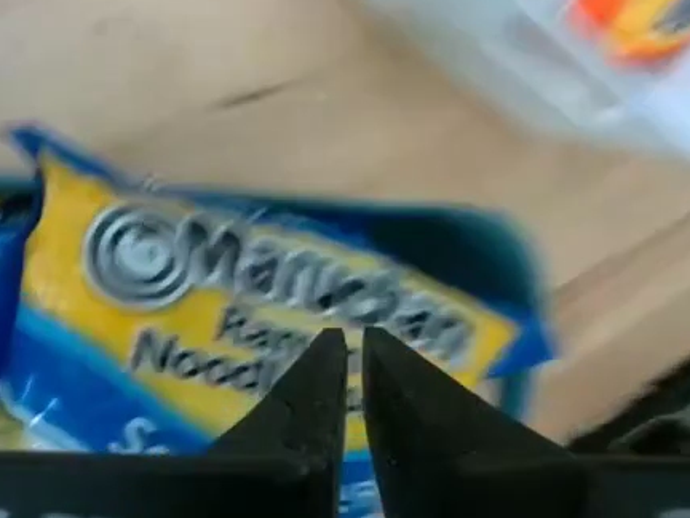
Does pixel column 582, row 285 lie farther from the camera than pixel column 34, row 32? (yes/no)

yes

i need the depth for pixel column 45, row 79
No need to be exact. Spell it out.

sixteen centimetres

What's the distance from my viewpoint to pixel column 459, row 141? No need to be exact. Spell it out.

twenty-three centimetres

